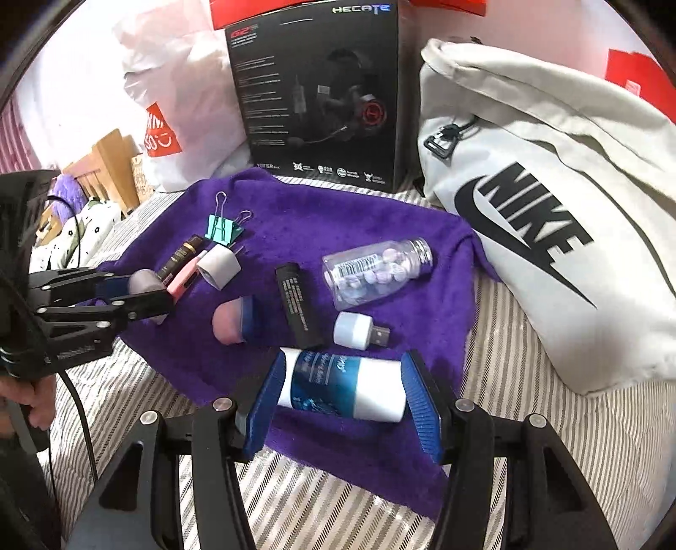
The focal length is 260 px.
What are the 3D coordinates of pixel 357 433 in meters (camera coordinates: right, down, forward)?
(0.008, 0.086, 0.137)

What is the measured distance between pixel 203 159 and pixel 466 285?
357 millimetres

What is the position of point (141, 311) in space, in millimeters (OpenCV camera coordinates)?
(-129, 15, 129)

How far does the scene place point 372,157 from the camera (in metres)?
0.265

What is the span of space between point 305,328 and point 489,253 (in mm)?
154

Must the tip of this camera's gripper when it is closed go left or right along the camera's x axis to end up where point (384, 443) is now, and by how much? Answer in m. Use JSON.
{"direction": "right", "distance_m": 0.022}

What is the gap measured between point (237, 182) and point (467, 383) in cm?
30.2

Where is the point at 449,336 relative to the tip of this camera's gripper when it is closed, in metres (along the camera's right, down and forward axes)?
(0.062, -0.008, 0.015)

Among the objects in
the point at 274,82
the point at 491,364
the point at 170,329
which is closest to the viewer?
the point at 491,364

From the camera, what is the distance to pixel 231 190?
267 mm

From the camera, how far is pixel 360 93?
0.208 meters

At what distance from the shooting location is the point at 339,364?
0.133 meters

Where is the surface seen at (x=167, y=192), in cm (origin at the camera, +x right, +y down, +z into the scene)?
(-30.4, -16.6, 35.3)

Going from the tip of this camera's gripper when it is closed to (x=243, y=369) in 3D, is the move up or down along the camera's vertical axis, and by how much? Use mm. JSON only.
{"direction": "down", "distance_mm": 21}

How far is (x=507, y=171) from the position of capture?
5.84 inches

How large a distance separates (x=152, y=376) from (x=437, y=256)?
260 mm

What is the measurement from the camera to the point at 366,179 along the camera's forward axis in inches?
11.45

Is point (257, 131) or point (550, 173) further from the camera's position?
point (257, 131)

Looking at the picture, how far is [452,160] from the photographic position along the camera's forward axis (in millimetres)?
200

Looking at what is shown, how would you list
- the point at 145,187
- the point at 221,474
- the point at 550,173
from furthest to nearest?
the point at 145,187, the point at 550,173, the point at 221,474

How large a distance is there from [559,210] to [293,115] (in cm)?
28.3

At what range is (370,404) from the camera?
12.2cm

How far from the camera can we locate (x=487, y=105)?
0.152 meters

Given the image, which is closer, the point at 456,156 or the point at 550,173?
the point at 550,173

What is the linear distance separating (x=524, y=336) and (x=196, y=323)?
0.271 meters

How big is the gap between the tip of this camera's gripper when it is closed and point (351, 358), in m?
0.008

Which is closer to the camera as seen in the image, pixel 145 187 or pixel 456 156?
pixel 456 156
